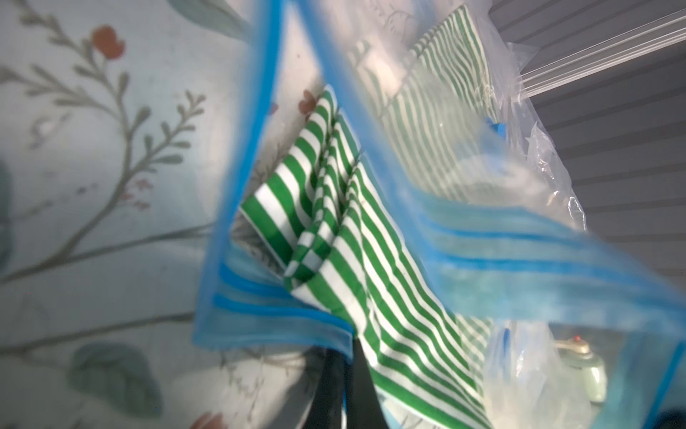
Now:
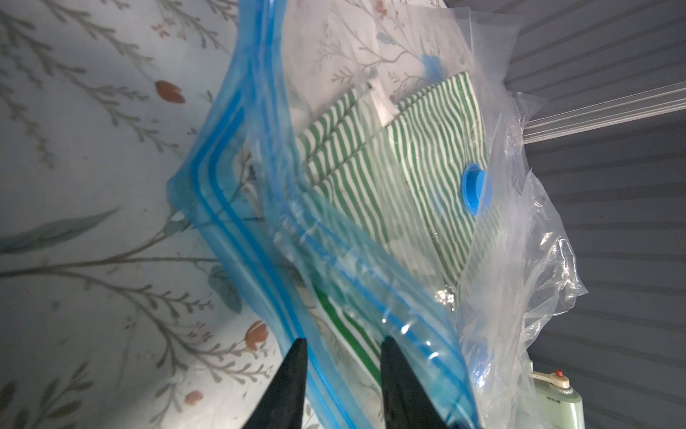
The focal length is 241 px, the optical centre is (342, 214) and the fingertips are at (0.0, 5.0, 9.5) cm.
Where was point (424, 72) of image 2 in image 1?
[413, 6]
